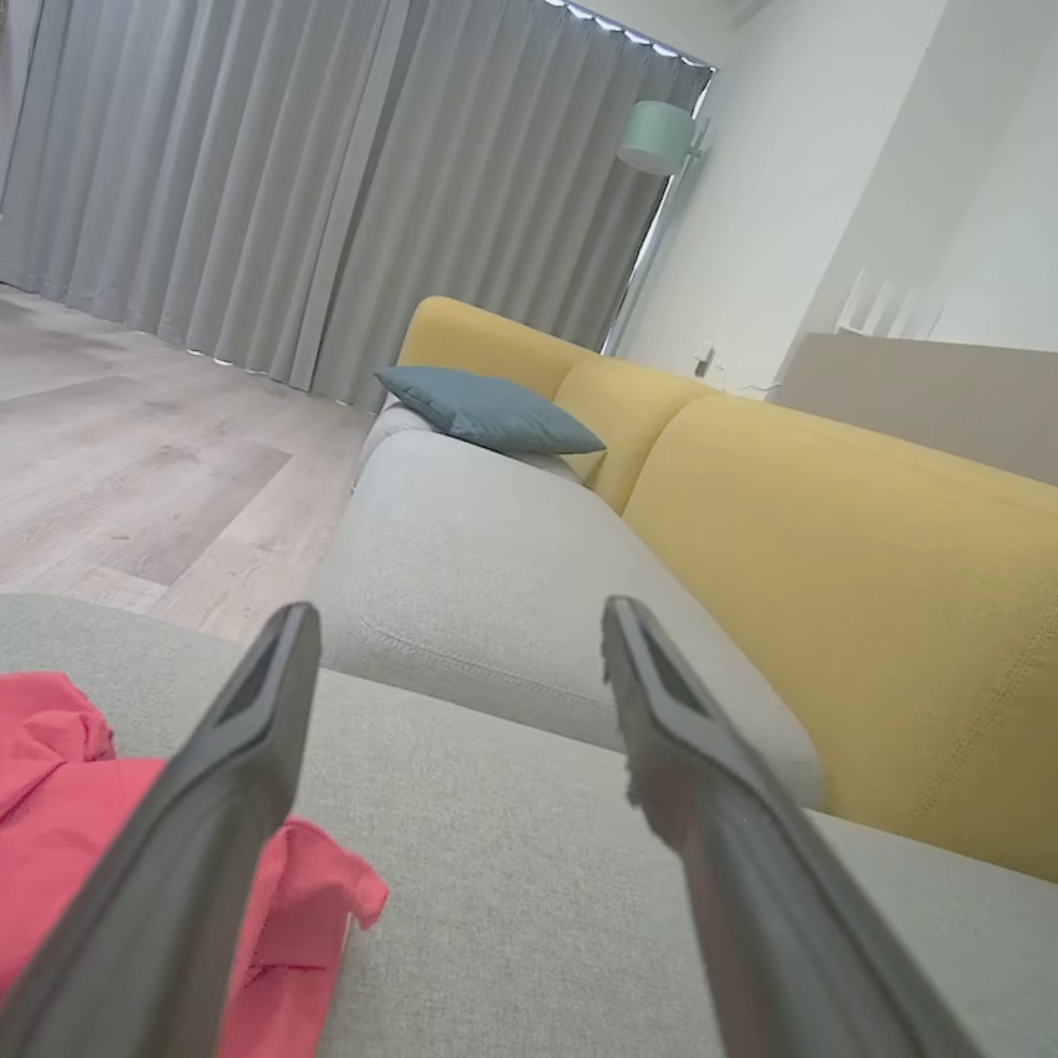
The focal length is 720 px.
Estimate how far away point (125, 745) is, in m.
0.350
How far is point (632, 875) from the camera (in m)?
0.382
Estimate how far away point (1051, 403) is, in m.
1.047
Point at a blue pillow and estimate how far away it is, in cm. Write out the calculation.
Location: (485, 410)
Edge pixels: (375, 372), (602, 450)
Span in the image = √((602 − 375)² + (450 − 372)²) = 240 px
Physical span ≈ 63.8 cm
Depth = focal length × physical span / span in the image = 720 × 63.8 / 240 = 191.4 cm
